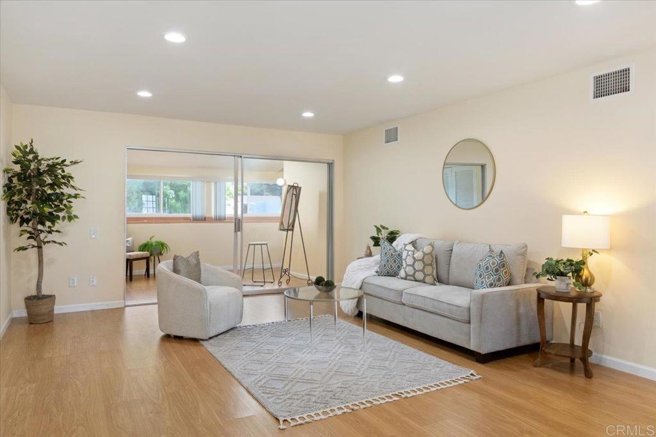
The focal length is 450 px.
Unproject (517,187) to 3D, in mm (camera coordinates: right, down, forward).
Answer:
(1906, -313, 4535)

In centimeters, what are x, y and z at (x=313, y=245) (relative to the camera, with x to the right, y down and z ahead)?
(-24, 43, 736)

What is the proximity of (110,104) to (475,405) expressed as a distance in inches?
198

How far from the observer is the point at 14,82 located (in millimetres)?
4492

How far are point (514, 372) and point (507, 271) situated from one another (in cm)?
91

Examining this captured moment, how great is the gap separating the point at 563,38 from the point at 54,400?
4370mm

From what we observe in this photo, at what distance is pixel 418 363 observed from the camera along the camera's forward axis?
146 inches

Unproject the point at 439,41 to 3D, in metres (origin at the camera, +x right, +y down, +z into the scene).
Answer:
(0.83, -1.32, 3.38)

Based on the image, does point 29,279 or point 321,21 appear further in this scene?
point 29,279

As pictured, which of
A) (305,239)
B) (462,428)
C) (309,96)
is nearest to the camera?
(462,428)

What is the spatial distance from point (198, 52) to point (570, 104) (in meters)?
3.27

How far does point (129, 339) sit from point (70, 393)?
53.1 inches

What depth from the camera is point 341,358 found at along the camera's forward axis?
12.6 feet

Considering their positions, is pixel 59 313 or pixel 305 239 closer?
pixel 59 313

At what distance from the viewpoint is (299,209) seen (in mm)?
7262

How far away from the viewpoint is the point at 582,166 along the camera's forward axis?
397cm

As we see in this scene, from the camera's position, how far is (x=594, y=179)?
3.88 meters

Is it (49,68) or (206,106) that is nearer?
(49,68)

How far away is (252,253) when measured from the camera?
6.90 meters

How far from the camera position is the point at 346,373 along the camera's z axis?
3.49m

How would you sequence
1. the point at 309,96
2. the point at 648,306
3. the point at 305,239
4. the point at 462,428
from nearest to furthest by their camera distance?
the point at 462,428, the point at 648,306, the point at 309,96, the point at 305,239

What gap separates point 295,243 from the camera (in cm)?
718

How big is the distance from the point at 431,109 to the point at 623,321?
3.12m
